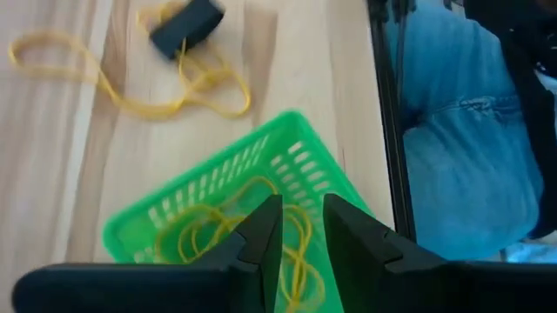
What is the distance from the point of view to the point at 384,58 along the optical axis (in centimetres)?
28.1

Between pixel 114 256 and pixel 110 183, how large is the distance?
0.234ft

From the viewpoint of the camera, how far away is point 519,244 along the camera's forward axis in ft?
1.417

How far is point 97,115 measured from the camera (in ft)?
0.566

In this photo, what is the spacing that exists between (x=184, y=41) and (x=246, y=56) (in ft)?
0.171

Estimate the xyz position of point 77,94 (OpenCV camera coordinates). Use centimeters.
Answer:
(-12.4, -4.0, 17.1)

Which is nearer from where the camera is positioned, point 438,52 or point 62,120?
point 62,120

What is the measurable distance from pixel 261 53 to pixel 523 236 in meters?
0.479

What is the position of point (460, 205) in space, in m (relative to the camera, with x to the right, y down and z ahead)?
(0.263, 0.068, 0.407)

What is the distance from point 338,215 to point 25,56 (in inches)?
8.00

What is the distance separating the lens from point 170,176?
0.179 metres

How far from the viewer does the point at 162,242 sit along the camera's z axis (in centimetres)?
16.1

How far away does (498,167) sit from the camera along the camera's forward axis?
1.387ft

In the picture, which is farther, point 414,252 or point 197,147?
point 197,147

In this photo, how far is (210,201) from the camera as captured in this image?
0.585 ft

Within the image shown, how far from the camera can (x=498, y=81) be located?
1.498 ft

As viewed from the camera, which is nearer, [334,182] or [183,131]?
[334,182]

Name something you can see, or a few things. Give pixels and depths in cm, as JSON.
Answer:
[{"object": "green basket", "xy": [248, 177], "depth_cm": 19.2}]
